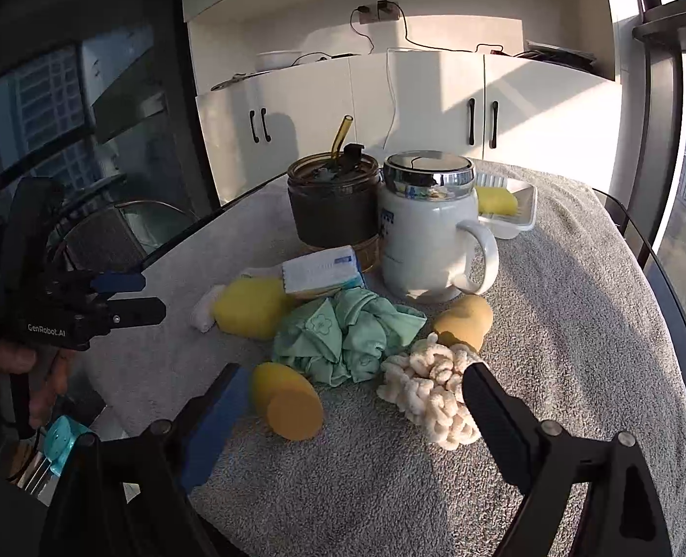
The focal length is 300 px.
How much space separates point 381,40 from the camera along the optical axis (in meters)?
0.936

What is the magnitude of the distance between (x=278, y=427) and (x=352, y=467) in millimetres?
51

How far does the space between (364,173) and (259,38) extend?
1505 mm

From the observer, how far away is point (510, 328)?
22.5 centimetres

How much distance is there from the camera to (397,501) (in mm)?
134

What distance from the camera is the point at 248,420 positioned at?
18.6cm

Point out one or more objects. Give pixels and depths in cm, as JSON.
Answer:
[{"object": "white tray", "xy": [515, 212], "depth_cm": 37.4}, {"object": "small yellow sponge", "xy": [288, 400], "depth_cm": 16.3}, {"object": "green cloth", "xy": [346, 334], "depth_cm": 19.5}, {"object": "cream knit", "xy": [432, 388], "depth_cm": 15.9}, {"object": "tissue pack", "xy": [322, 271], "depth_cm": 20.3}]

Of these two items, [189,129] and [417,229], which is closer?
[417,229]

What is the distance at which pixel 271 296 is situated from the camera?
0.835 ft

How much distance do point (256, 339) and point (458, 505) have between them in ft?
0.664

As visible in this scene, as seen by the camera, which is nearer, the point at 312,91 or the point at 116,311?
the point at 116,311

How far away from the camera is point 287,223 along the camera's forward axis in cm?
42.5

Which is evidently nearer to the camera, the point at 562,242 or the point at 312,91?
the point at 562,242

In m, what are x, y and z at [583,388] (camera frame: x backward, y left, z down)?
(-0.162, -0.184, 0.084)

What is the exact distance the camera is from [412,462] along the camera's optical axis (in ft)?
0.499

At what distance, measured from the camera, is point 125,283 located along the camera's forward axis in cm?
23.7

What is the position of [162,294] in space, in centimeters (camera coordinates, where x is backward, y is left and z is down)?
(-32.4, 22.5, 1.8)

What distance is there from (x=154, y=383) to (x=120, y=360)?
0.068m
